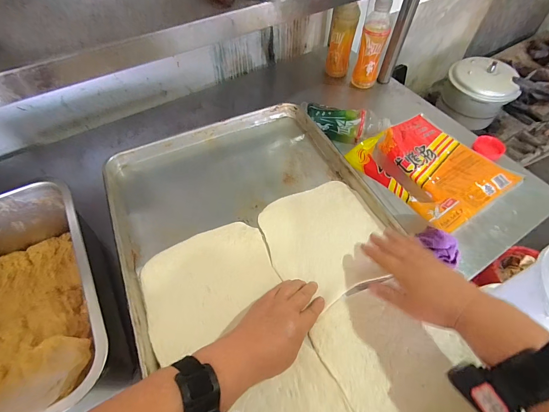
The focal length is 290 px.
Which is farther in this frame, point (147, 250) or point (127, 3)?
point (127, 3)

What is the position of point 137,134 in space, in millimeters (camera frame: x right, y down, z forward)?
(-353, -185, 759)

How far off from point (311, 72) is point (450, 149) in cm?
51.0

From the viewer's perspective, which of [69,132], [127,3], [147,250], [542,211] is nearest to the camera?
[147,250]

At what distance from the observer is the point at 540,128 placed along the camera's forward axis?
1.506m

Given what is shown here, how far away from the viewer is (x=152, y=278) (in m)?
0.432

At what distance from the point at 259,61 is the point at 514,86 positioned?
40.68 inches

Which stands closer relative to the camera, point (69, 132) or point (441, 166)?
point (441, 166)

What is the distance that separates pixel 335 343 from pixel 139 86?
2.570 ft

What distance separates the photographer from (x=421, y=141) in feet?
2.249

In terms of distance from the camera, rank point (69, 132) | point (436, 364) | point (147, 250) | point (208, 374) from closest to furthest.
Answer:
point (208, 374), point (436, 364), point (147, 250), point (69, 132)

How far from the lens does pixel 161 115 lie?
2.679 feet

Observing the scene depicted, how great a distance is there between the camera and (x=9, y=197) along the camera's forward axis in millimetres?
463

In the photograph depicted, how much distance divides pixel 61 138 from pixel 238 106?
1.569 ft

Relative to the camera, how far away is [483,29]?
4.873 feet

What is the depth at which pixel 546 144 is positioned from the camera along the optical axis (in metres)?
1.401

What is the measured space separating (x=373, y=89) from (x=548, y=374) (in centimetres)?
79.1

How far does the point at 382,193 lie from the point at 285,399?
0.454m

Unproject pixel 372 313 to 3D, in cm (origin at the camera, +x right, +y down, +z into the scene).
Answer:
(13.6, 14.9, 41.0)

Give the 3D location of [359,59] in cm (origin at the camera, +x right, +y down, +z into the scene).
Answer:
(23.8, -41.0, 82.6)

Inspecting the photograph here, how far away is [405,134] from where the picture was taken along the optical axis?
692mm

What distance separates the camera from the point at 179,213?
0.525m

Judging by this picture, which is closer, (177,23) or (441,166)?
(177,23)
